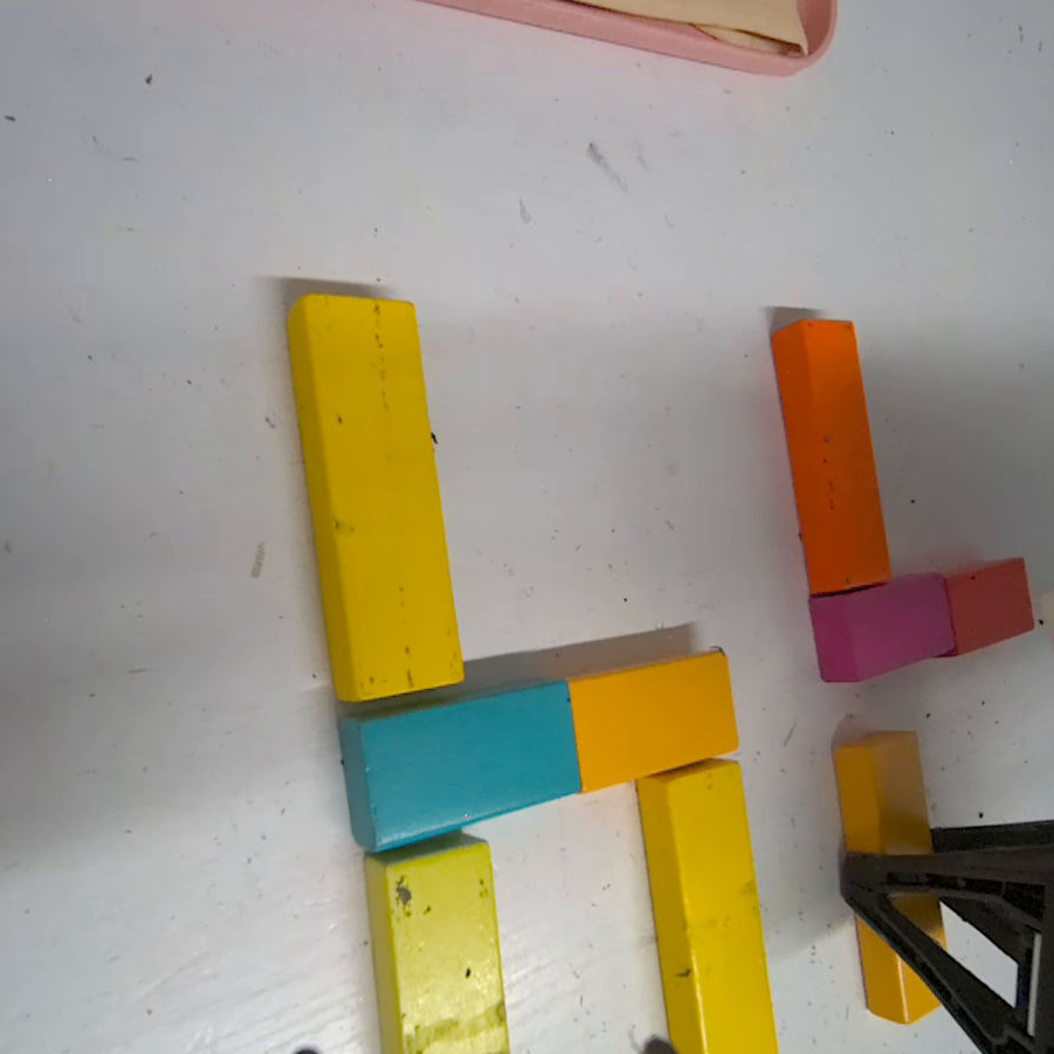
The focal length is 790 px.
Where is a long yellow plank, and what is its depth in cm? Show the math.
Location: (694, 800)
Edges: (657, 942), (763, 928)
Apparent size = √((763 - 657)² + (942 - 928)²) = 107 px
Actual size ≈ 3.3 cm
Distance from the camera = focal length · actual size / apparent size = 790 · 3.3 / 107 = 24.4 cm
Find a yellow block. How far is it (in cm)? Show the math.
Location: (358, 376)
Edges: (310, 501), (437, 484)
Apparent size = √((437 - 310)² + (501 - 484)²) = 128 px
Actual size ≈ 3.1 cm
Distance from the camera = focal length · actual size / apparent size = 790 · 3.1 / 128 = 19.1 cm
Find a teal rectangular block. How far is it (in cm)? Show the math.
Location: (445, 766)
Edges: (451, 701), (471, 821)
Apparent size = √((471 - 451)² + (821 - 701)²) = 122 px
Actual size ≈ 2.8 cm
Distance from the camera = focal length · actual size / apparent size = 790 · 2.8 / 122 = 18.1 cm
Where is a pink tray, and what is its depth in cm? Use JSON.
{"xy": [725, 54], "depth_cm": 26.8}
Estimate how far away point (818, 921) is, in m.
0.273
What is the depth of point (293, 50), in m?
0.200
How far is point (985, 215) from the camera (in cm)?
35.9
